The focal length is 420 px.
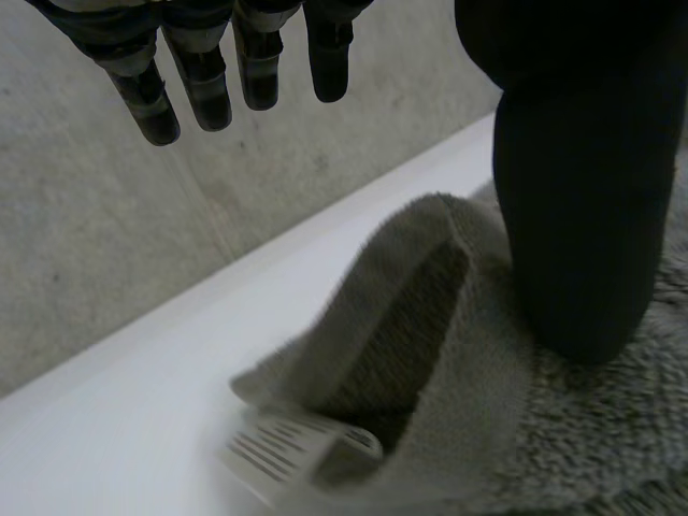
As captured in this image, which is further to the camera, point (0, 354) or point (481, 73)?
point (481, 73)

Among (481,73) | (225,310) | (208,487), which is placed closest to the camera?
(208,487)

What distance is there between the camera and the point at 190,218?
59.5 centimetres

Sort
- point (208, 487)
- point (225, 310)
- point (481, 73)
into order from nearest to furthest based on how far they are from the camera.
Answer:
point (208, 487)
point (225, 310)
point (481, 73)

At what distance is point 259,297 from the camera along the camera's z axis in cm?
47.0

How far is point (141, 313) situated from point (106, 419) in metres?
0.235

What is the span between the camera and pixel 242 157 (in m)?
0.618

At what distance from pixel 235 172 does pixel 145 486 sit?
43.9cm

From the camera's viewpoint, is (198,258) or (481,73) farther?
(481,73)

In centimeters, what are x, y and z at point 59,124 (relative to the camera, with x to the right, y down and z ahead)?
(-35.4, -17.1, 51.8)

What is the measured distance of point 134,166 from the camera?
0.558m

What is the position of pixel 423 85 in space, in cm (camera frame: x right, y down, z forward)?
(13.8, -31.1, 74.3)

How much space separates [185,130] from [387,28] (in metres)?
0.378

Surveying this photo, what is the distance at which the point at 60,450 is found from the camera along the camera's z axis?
346 millimetres

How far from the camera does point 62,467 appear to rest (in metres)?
0.326

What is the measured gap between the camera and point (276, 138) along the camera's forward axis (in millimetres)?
638

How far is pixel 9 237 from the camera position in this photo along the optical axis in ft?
1.664

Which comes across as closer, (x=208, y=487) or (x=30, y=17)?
(x=208, y=487)

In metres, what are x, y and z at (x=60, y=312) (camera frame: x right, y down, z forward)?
(-0.365, 0.065, 0.538)

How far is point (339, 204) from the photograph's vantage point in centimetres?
65.2

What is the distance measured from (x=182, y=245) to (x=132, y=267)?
70mm

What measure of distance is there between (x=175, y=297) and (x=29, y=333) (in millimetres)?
177

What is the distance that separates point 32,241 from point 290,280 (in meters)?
0.331
